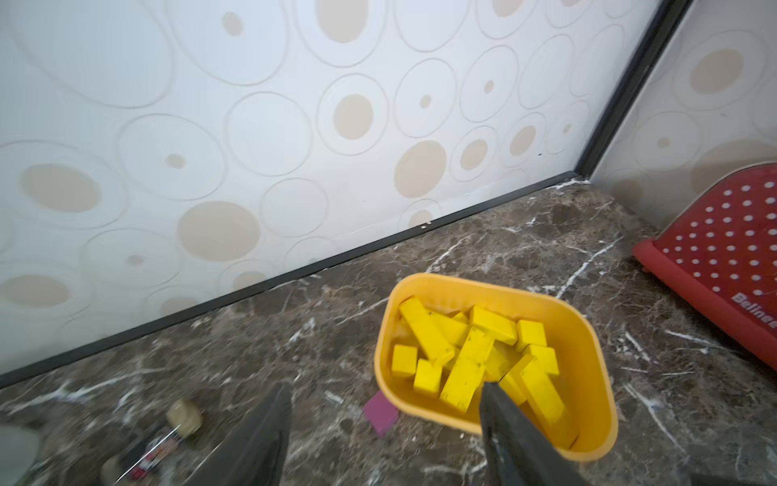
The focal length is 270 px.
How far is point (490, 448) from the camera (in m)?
0.086
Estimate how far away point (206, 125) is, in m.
0.316
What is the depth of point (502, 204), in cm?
56.0
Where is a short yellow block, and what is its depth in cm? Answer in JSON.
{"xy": [489, 321], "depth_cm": 37.1}
